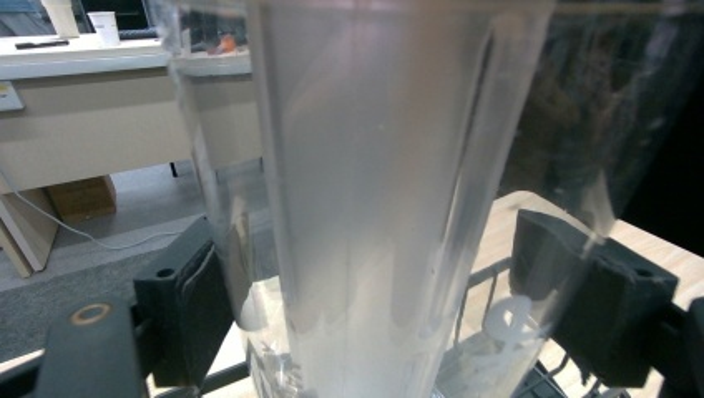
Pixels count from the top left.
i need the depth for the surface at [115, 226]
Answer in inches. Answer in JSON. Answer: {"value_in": 62.3}
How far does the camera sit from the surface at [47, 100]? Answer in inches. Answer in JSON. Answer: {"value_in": 45.1}
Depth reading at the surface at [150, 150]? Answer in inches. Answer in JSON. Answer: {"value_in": 53.7}
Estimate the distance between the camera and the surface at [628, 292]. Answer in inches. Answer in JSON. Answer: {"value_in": 2.5}
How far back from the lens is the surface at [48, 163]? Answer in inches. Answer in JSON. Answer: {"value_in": 48.3}
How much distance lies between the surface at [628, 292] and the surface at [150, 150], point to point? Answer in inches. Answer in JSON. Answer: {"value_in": 61.0}
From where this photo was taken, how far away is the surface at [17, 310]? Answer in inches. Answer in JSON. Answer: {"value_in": 45.5}
